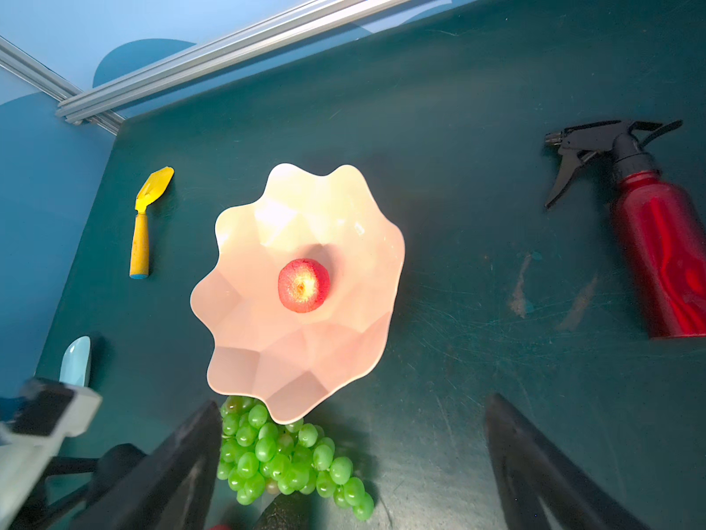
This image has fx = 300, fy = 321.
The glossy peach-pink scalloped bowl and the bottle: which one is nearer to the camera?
The bottle.

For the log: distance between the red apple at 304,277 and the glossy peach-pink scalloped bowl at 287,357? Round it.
4 in.

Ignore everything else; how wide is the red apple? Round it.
2 in.

